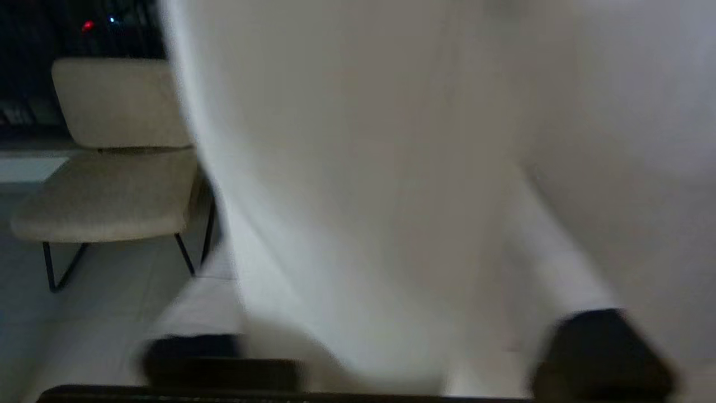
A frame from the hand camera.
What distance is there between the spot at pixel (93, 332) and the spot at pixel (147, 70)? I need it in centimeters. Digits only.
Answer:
114.7
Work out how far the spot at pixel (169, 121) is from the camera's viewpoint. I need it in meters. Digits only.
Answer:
1.720
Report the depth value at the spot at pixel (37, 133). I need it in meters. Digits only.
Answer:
1.938
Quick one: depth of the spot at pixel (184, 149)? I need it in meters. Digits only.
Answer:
1.806
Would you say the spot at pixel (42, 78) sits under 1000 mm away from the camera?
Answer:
nope
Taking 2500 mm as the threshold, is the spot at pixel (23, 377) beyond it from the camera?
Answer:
nope
